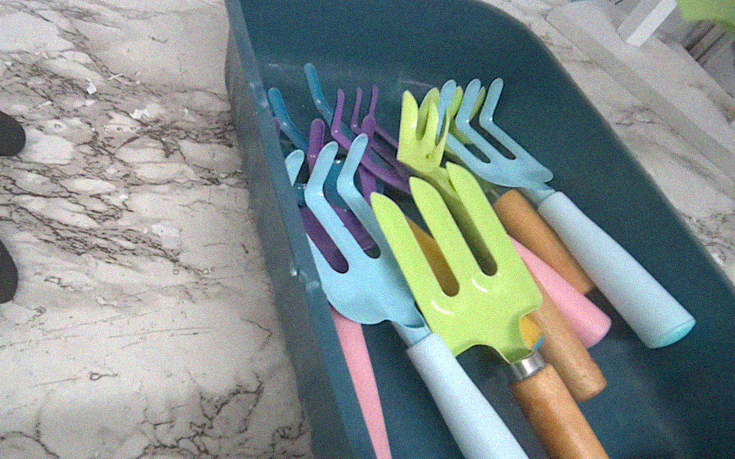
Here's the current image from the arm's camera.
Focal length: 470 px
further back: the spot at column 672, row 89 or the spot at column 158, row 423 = spot at column 672, row 89
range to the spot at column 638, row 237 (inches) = 12.7
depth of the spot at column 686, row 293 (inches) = 11.8
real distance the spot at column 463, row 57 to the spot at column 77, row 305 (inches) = 13.2
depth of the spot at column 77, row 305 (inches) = 7.5
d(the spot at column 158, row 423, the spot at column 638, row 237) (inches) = 11.6
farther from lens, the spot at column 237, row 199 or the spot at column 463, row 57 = spot at column 463, row 57
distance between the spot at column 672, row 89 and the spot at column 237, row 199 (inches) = 22.0
